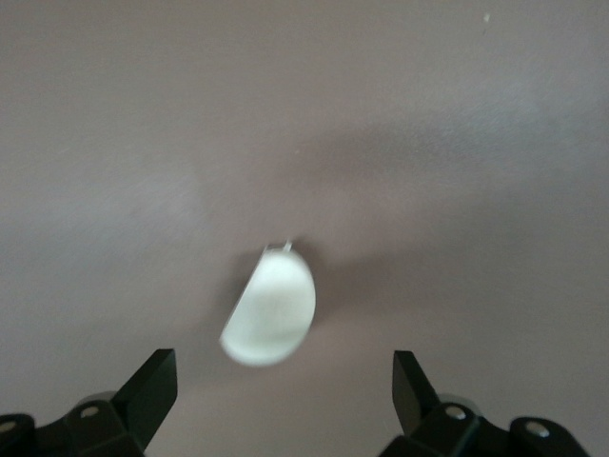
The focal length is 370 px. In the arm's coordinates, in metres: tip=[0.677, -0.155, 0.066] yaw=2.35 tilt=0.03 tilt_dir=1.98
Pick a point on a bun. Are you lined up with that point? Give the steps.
Bun: at (269, 307)
Where the gripper would land: (286, 345)
Error right in the picture ≈ -0.008 m
Error up in the picture ≈ 0.020 m
Picture right, in the arm's axes = (cos(yaw), sin(yaw)) = (cos(2.35), sin(2.35)) = (-0.703, 0.711)
Picture up, in the arm's axes = (-sin(yaw), cos(yaw)) = (-0.711, -0.703)
Move = error right · picture right + error up · picture up = -0.008 · (-0.703, 0.711) + 0.020 · (-0.711, -0.703) = (-0.009, -0.020) m
Target = tip + move = (0.677, -0.155) + (-0.009, -0.020) = (0.668, -0.175) m
Length of the move = √((-0.009)² + (-0.020)²) = 0.022 m
Lined up (within 0.02 m)? 0.022 ≥ 0.02, so no
